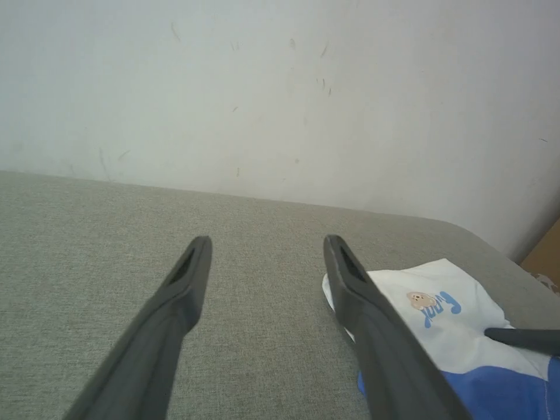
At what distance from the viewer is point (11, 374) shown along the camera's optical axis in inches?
7.20

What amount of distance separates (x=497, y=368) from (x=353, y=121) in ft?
1.613

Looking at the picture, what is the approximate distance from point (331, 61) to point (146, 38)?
323 mm

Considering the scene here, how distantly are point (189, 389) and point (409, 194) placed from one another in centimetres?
69.8

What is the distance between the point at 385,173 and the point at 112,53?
0.605 meters

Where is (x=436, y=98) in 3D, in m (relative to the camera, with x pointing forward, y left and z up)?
(0.624, -0.341, 0.243)

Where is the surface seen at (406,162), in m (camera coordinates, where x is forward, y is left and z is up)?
(0.698, -0.304, 0.115)

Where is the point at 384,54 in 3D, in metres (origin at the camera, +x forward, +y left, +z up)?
(0.549, -0.200, 0.300)

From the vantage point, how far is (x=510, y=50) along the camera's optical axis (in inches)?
23.62

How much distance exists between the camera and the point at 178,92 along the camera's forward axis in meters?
0.506

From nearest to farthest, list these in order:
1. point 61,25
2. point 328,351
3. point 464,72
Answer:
point 328,351
point 61,25
point 464,72

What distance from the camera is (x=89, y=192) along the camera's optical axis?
1.275 ft

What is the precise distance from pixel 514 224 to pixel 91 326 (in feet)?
3.741

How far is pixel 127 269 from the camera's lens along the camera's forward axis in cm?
27.5

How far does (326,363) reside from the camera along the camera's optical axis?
245mm

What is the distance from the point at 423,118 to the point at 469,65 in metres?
0.136

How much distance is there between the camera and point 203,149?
572mm

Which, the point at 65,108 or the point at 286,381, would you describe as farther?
the point at 65,108

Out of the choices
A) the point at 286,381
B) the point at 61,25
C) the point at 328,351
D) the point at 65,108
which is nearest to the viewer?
the point at 286,381

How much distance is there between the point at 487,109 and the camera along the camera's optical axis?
0.668 meters

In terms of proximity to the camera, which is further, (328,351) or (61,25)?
(61,25)

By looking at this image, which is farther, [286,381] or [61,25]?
[61,25]

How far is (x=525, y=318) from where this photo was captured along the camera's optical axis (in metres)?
0.377
